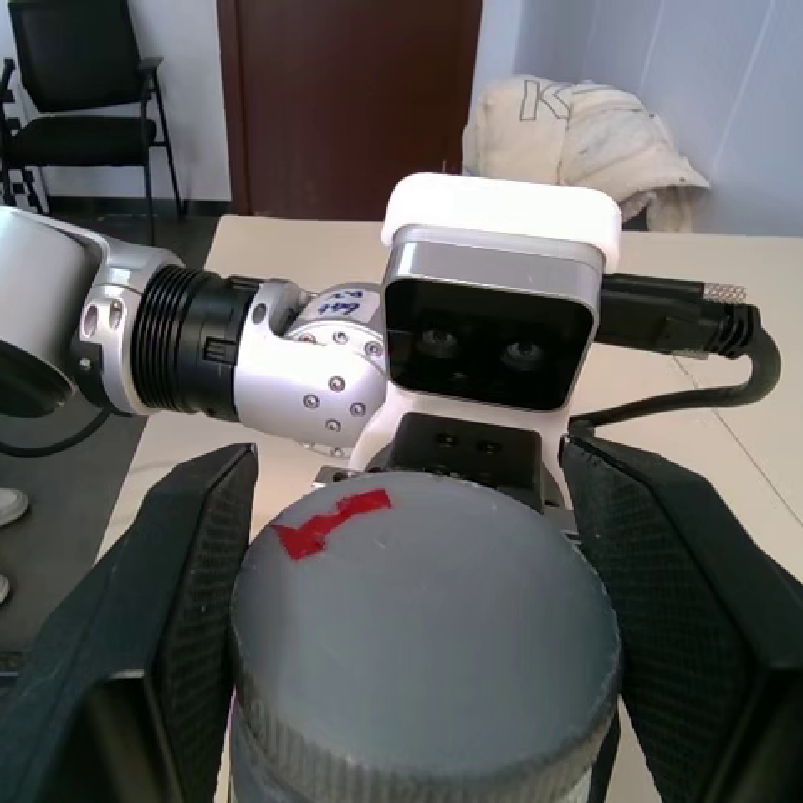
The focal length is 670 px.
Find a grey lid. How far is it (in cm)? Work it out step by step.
Position in the image: (432, 656)
Edges: (235, 636), (618, 636)
Size in the image = 618 - 235 = 383 px
True size ≈ 4.3 cm
Distance from the camera = focal length · true size / size in the image = 670 · 4.3 / 383 = 7.5 cm
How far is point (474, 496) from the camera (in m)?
0.091
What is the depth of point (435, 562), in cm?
8.1
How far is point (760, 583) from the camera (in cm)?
6.4
